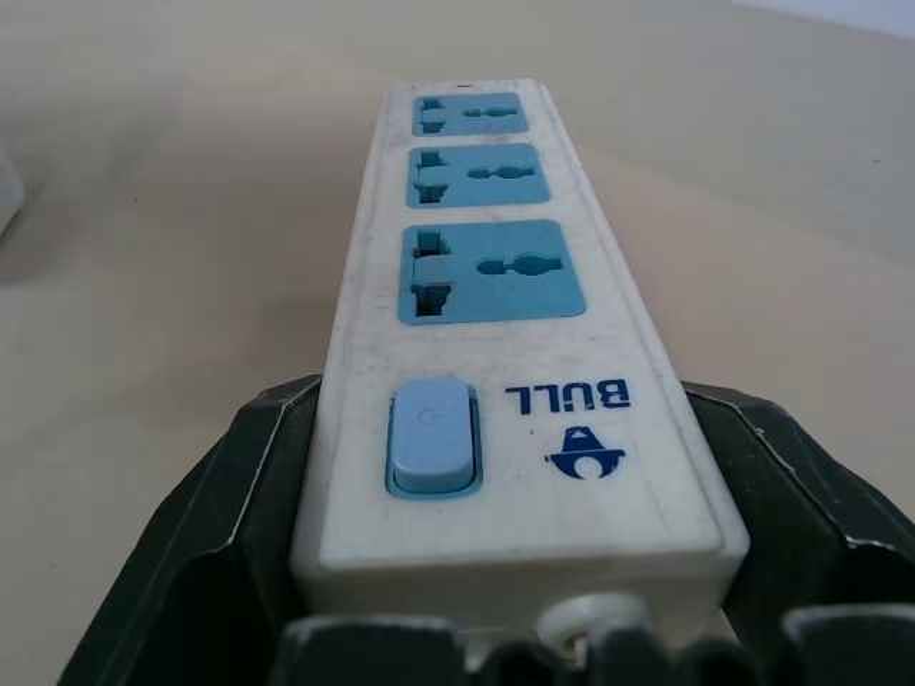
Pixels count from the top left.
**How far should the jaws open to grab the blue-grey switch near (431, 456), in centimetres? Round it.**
1 centimetre

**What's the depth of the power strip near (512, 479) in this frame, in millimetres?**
70 millimetres

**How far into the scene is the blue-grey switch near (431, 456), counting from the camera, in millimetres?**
69 millimetres

